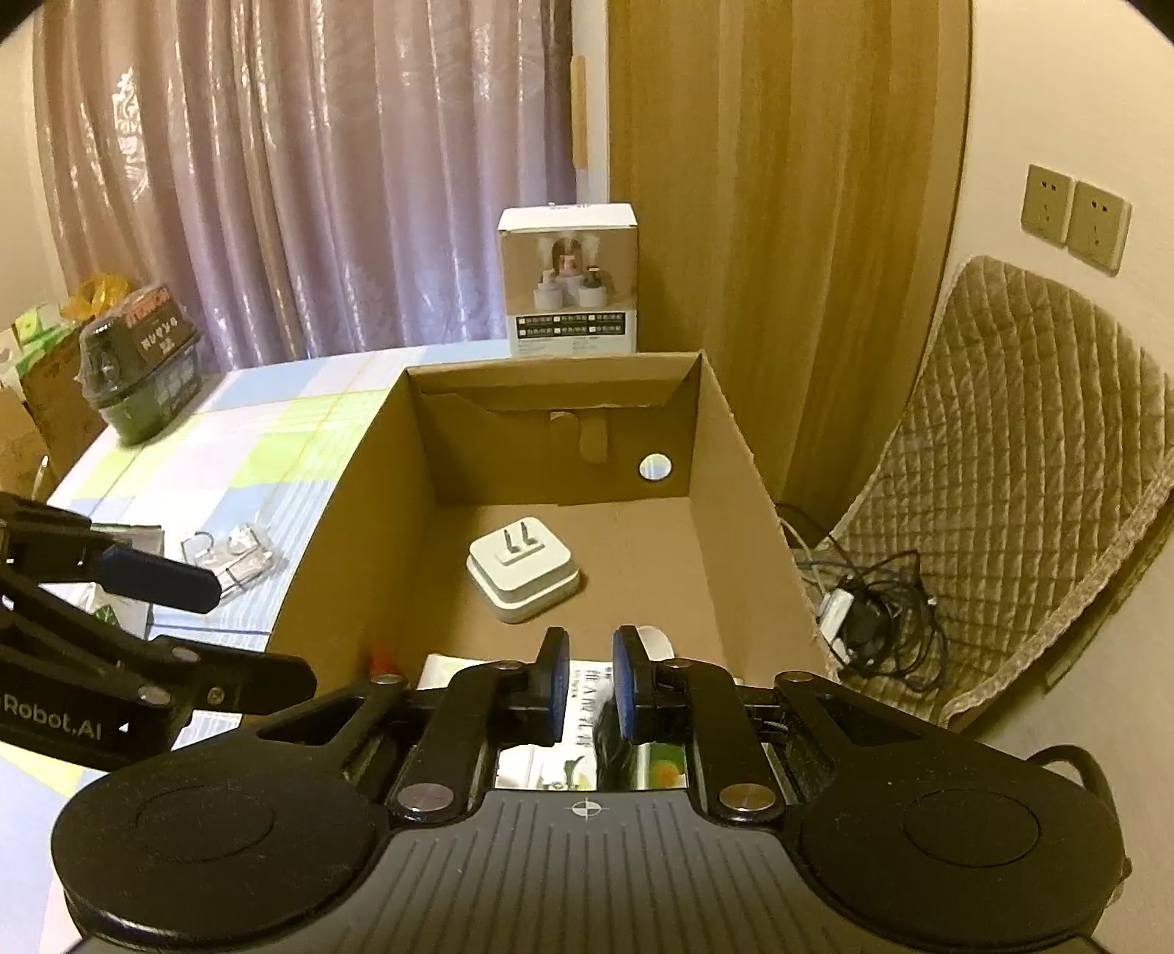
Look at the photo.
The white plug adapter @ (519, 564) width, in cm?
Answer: 6.4 cm
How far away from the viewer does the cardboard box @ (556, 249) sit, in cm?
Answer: 48.1 cm
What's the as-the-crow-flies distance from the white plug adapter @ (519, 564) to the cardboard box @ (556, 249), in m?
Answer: 0.307 m
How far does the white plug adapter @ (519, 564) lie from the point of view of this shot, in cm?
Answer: 36.0 cm
